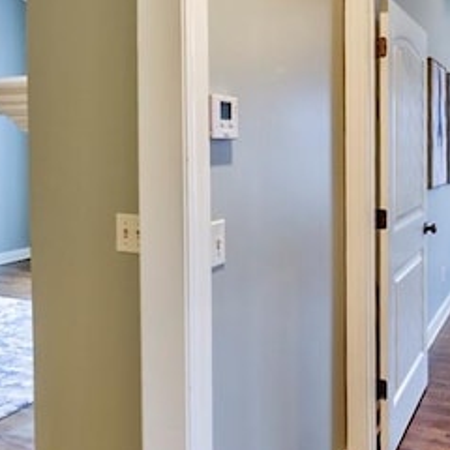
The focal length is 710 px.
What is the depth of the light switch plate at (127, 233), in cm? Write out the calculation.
Endpoints: (127, 213), (127, 253)
Actual span: about 10.8 cm
Span in pixels = 253 - 213 = 40 px
Depth = focal length * actual span / span in pixels = 710 * 10.8 / 40 = 191.7 cm
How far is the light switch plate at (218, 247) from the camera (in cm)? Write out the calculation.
Endpoints: (218, 219), (219, 268)
Actual span: about 11.8 cm
Span in pixels = sqrt((219 - 218)^2 + (268 - 219)^2) = 49 px
Depth = focal length * actual span / span in pixels = 710 * 11.8 / 49 = 171.0 cm
